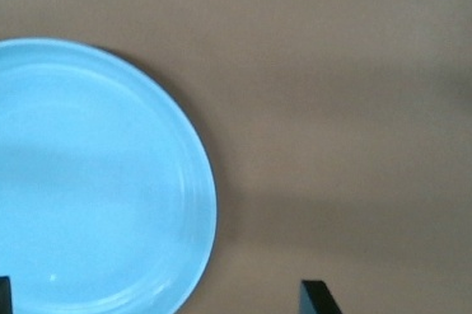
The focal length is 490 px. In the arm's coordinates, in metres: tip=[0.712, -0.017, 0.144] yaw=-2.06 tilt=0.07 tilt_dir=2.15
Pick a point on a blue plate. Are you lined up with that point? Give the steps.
Blue plate: pixel (41, 164)
Going straight down, the gripper lands at: (180, 173)
Error right in the picture ≈ -0.086 m
Error up in the picture ≈ 0.003 m
Picture right, in the arm's axes = (cos(yaw), sin(yaw)) = (cos(-2.06), sin(-2.06)) = (-0.470, -0.883)
Picture up, in the arm's axes = (-sin(yaw), cos(yaw)) = (0.883, -0.470)
Move = error right × picture right + error up × picture up = -0.086 × (-0.470, -0.883) + 0.003 × (0.883, -0.470) = (0.043, 0.075) m
Goal = tip + move = (0.712, -0.017) + (0.043, 0.075) = (0.755, 0.058) m
Length of the move = √(0.043² + 0.075²) = 0.086 m
Lined up (within 0.02 m)? 0.086 ≥ 0.02, so no
